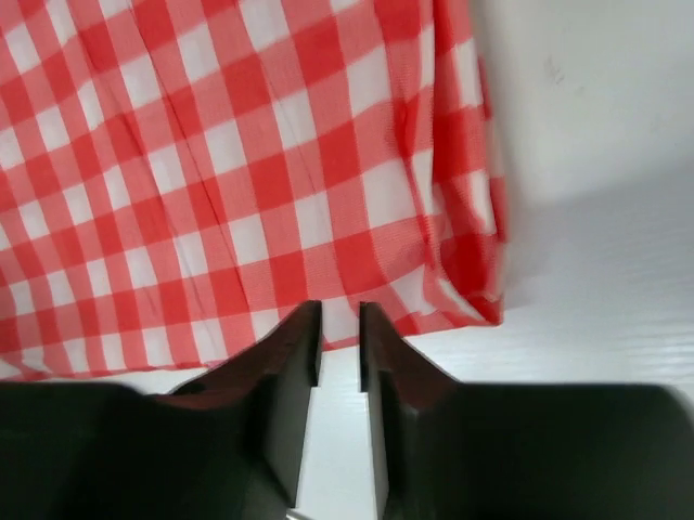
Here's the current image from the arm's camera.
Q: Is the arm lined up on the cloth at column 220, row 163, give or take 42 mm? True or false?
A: False.
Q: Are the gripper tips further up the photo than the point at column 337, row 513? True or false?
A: True.
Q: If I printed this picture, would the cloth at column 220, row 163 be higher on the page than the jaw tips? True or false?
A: True.
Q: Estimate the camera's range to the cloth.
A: ~291 mm.
